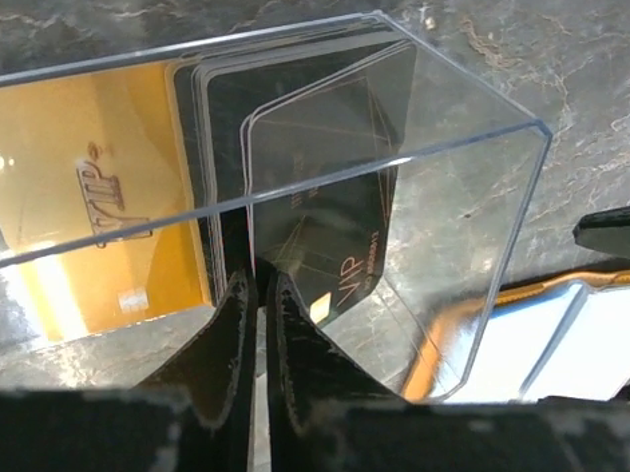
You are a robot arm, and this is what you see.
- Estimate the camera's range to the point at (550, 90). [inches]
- 7.9 inches
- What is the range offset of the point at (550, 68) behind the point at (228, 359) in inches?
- 4.2 inches
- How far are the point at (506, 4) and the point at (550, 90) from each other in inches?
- 1.7 inches
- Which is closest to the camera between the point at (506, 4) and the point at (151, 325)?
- the point at (506, 4)
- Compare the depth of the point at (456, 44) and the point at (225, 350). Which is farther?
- the point at (456, 44)
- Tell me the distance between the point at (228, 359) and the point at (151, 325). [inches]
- 4.6 inches
